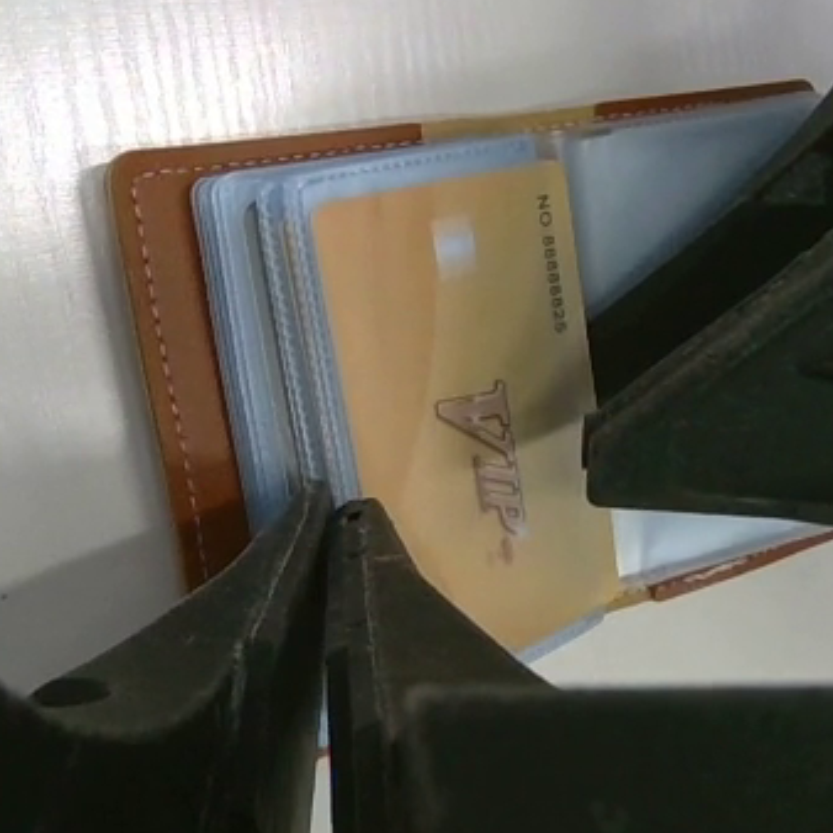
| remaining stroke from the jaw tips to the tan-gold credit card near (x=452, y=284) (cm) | 4 |
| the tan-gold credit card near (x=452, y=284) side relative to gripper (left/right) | right |
